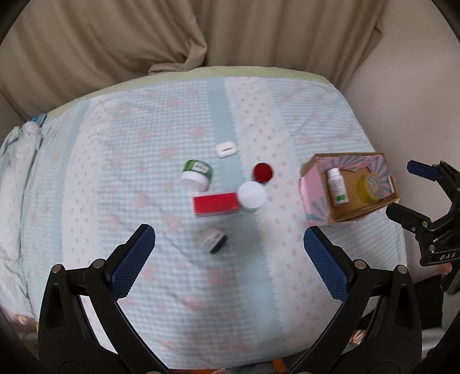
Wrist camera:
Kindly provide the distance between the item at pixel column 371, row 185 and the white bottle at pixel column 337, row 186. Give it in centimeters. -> approximately 15.8 centimetres
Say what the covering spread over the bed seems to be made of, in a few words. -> Woven or quilted fabric
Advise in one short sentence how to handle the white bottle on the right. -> Grip it gently around its body and lift it clear of the sides before moving it.
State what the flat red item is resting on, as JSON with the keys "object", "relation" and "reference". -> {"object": "flat red item", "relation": "on", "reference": "bed"}
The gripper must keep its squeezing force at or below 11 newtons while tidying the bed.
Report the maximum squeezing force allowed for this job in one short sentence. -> The maximum squeezing force allowed is 11 newtons.
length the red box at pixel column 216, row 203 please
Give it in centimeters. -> approximately 10.2 centimetres
